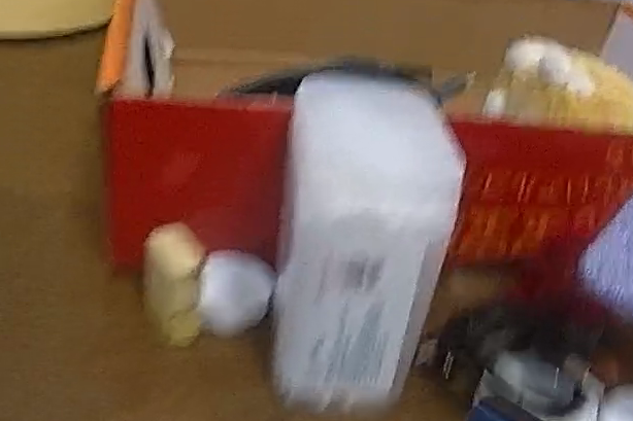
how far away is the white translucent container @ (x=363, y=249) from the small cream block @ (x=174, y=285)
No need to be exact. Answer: 7 centimetres
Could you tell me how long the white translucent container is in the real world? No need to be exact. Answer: 10 centimetres
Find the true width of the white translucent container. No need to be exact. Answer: 4 centimetres
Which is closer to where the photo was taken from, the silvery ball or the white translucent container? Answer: The white translucent container
